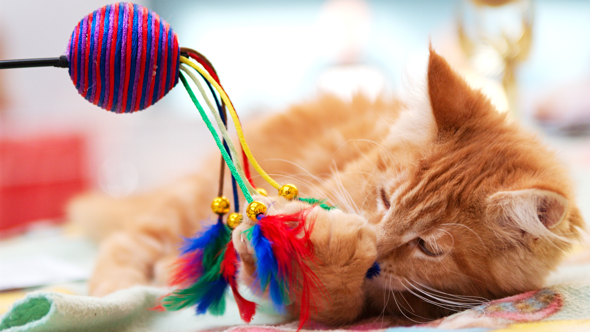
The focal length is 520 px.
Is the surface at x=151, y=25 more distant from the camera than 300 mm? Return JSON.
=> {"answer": false}
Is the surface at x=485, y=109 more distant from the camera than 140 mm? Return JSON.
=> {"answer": true}
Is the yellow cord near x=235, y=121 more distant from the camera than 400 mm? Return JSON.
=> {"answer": false}
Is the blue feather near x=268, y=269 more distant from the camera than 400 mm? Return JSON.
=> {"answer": false}
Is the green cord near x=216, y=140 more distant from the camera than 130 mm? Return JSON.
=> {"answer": true}
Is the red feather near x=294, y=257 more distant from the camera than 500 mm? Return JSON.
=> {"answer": false}
